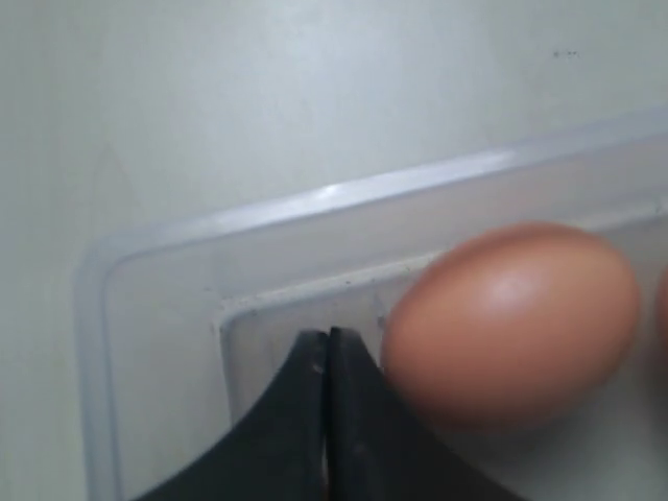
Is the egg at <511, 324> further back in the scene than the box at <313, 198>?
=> no
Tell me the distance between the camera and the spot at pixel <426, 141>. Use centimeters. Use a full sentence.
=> The spot at pixel <426, 141> is at a depth of 16.2 centimeters.
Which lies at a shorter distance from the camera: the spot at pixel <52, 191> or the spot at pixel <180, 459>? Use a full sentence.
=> From the camera's viewpoint, the closer of the spot at pixel <52, 191> and the spot at pixel <180, 459> is the spot at pixel <180, 459>.
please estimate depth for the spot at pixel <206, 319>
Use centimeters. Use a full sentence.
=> From where the picture was taken, the spot at pixel <206, 319> is about 15.4 centimeters away.
